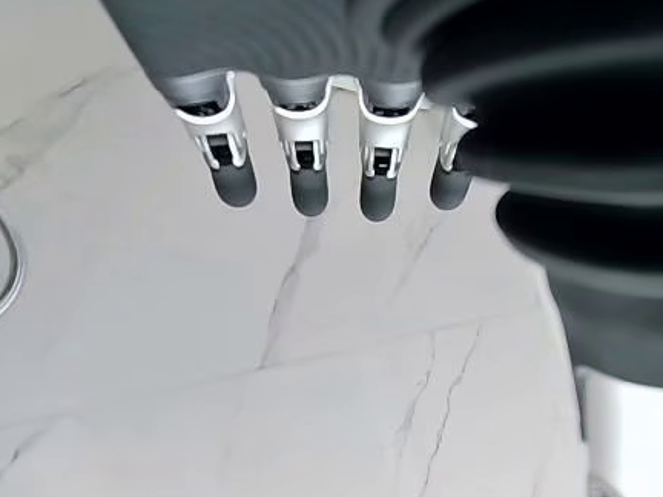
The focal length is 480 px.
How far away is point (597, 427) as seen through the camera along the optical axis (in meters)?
0.14

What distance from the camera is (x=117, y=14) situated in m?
0.10

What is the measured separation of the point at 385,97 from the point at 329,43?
3.9cm

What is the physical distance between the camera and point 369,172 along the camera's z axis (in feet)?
0.54

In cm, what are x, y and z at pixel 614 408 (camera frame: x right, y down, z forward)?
(5.9, 3.3, 9.1)

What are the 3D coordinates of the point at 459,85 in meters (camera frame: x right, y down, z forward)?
(0.019, -0.024, 0.072)

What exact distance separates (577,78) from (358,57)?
42 mm

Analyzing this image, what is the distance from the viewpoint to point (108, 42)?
1.03 m

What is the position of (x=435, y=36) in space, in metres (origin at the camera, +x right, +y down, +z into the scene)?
(0.015, -0.030, 0.073)

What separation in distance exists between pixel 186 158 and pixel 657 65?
101.7 cm

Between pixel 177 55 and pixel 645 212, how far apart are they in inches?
3.49

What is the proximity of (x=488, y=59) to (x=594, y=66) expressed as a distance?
0.58 inches

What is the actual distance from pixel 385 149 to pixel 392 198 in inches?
1.03

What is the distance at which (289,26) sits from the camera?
0.09 metres

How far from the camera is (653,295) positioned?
6.5 centimetres

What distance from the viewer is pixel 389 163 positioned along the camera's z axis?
0.16m

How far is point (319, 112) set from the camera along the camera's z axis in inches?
5.68

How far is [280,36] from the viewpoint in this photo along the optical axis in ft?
0.29
